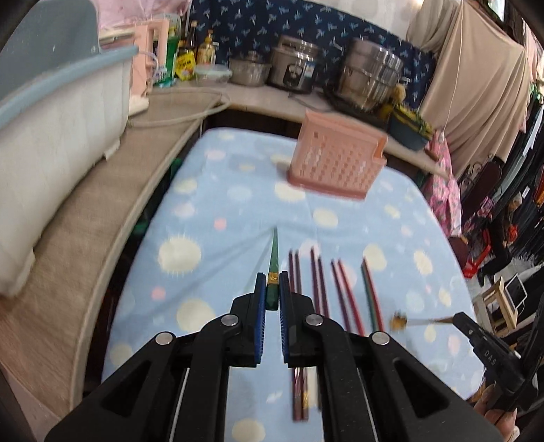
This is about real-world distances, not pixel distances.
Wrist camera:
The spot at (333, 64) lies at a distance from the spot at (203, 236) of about 119.0 centimeters.
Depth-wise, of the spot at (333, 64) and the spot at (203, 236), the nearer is the spot at (203, 236).
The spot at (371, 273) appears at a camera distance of 32.2 centimeters.
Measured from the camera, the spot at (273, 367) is 20.4 centimeters away.
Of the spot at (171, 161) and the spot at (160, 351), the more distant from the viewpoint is the spot at (171, 161).
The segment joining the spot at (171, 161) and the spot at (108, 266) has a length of 20.9 centimeters.
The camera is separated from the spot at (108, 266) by 17.5 centimeters.
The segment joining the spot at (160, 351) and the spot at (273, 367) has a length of 20.1 centimeters.
